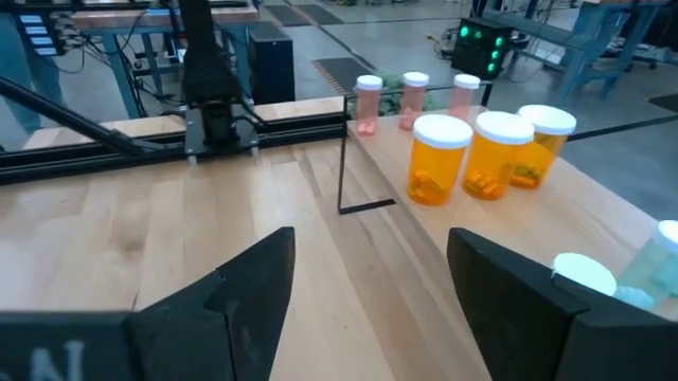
Operator: distance camera the spot at (486,62)
Robot: 3.39 meters
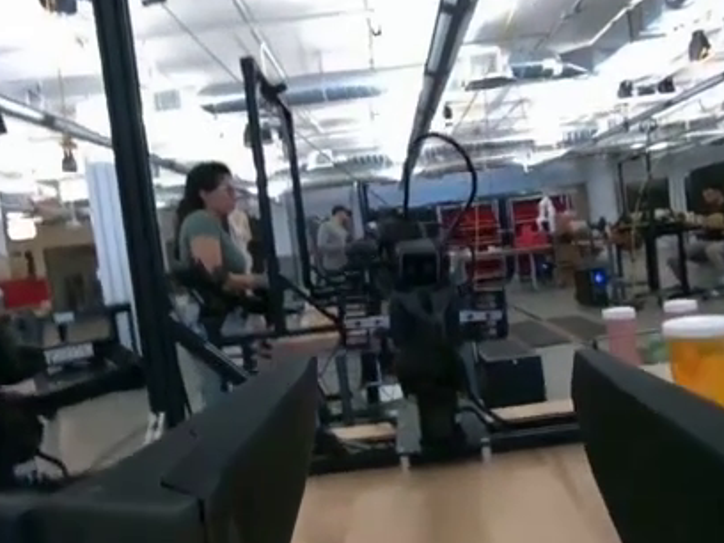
Operator: distance camera the spot at (522,215)
Robot: 5.43 meters
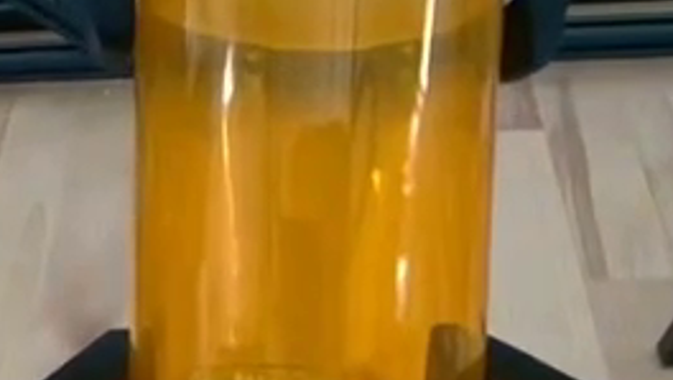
Operator: distance camera the spot at (65,123)
Robot: 0.51 meters
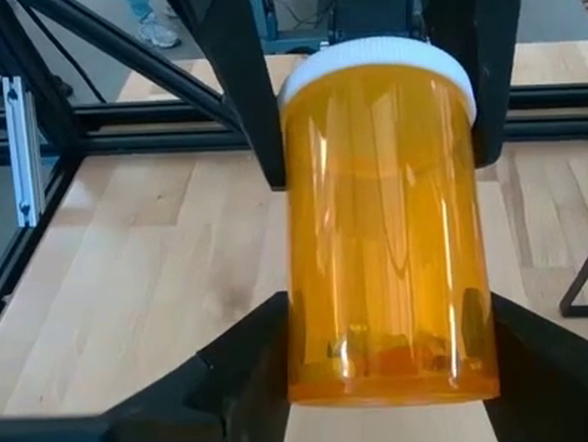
Operator: distance camera the spot at (467,55)
Robot: 0.11 meters
